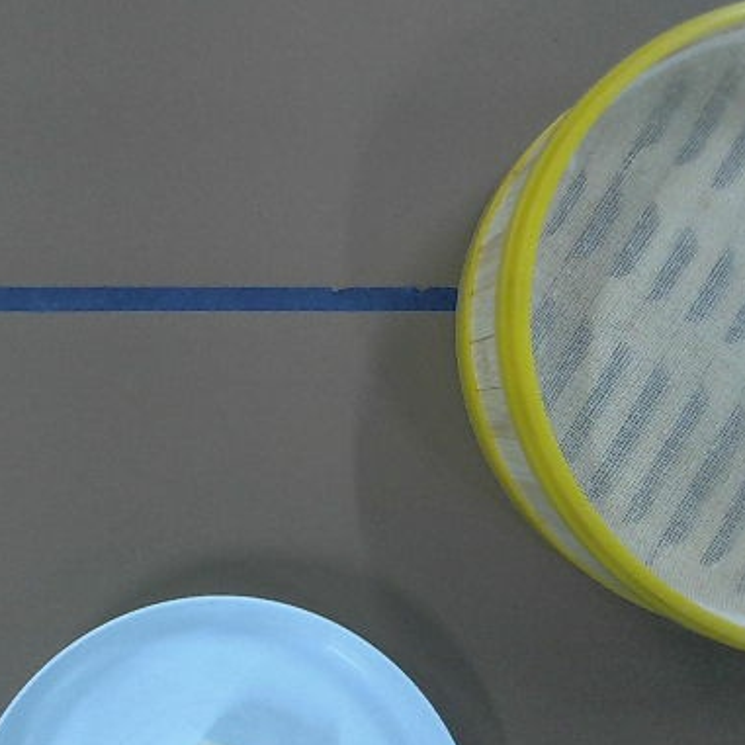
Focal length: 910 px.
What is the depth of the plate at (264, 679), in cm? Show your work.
True span ≈ 15.0 cm
Opposite edges: (6, 711), (433, 711)
Span in pixels = 433 - 6 = 427 px
Distance = focal length · true span / span in pixels = 910 · 15.0 / 427 = 32.0 cm
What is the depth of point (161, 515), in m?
0.347
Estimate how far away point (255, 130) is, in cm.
35.6
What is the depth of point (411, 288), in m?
0.352
